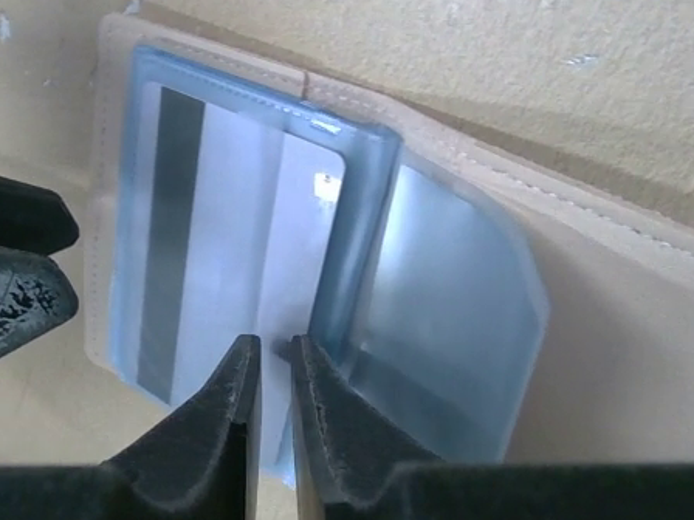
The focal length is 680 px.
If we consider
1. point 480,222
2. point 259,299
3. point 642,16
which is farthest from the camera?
point 259,299

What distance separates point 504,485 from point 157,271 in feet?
0.502

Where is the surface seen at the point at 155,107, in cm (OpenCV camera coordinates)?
(-4.6, -3.7, 16.0)

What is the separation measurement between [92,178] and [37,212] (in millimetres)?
39

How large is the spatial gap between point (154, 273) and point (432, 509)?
6.05 inches

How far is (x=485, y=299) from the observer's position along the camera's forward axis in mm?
134

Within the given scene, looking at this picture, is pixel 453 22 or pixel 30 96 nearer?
pixel 453 22

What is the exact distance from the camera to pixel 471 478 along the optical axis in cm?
3.4

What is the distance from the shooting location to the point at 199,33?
15.5cm

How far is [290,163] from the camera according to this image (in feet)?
0.471

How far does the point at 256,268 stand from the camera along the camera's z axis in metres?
0.156

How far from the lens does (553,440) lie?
0.138 m

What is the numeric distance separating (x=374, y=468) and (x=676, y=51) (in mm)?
80

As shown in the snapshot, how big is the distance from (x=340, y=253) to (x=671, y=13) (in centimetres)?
7.2

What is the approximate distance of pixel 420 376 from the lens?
0.480ft

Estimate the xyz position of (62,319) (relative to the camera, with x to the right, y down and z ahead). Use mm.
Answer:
(-55, 12, 125)

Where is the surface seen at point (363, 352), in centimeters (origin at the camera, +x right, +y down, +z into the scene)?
(0.3, 2.1, 15.3)

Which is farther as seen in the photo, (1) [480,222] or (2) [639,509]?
(1) [480,222]

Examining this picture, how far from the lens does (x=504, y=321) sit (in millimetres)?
133

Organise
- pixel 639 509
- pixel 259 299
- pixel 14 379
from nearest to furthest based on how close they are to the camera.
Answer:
pixel 639 509 → pixel 259 299 → pixel 14 379

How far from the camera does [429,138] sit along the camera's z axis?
0.437ft

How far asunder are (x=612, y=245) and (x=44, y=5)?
0.157 meters

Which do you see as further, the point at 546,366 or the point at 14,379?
the point at 14,379
